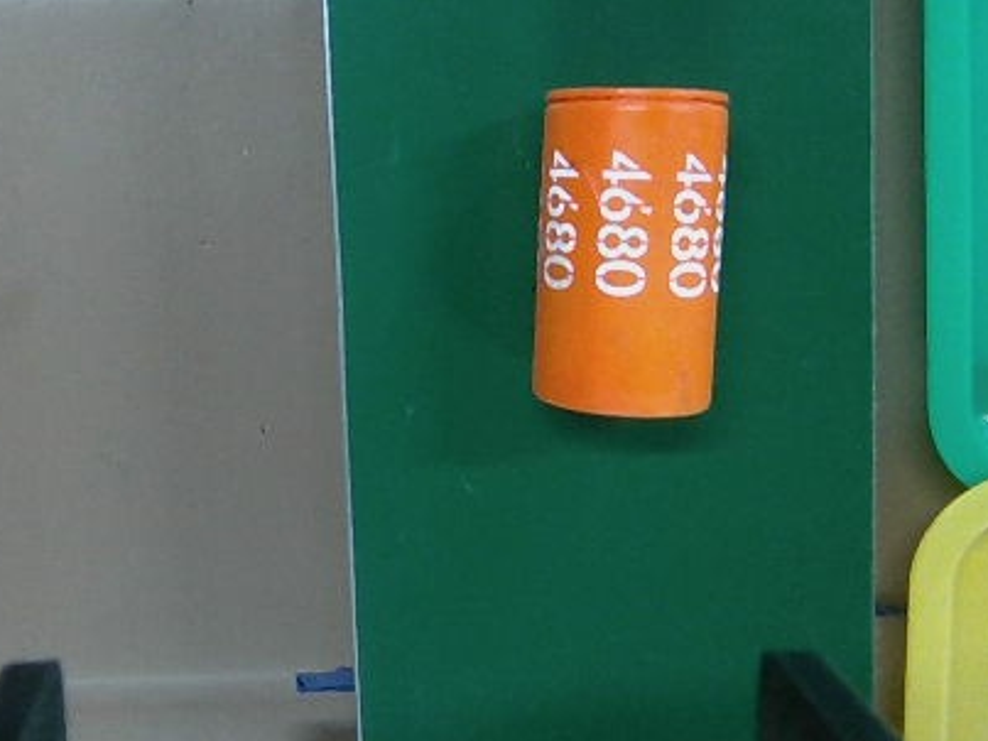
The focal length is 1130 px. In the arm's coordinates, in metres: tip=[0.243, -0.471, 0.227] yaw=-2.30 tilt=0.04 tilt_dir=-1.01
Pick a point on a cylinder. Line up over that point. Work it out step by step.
Cylinder: pixel (636, 155)
Going straight down, the gripper lands at: (361, 452)
Offset right in the image ≈ 0.068 m
Offset up in the image ≈ 0.080 m
Image right, in the arm's axes = (cos(yaw), sin(yaw)) = (cos(-2.30), sin(-2.30)) = (-0.666, -0.746)
Image up, in the arm's axes = (-sin(yaw), cos(yaw)) = (0.746, -0.666)
Move = offset right × image right + offset up × image up = 0.068 × (-0.666, -0.746) + 0.080 × (0.746, -0.666) = (0.014, -0.104) m
Goal = tip + move = (0.243, -0.471) + (0.014, -0.104) = (0.257, -0.575) m
Distance to move = √(0.014² + (-0.104)²) = 0.105 m
Lined up before the move (within 0.02 m)? 0.105 ≥ 0.02, so no
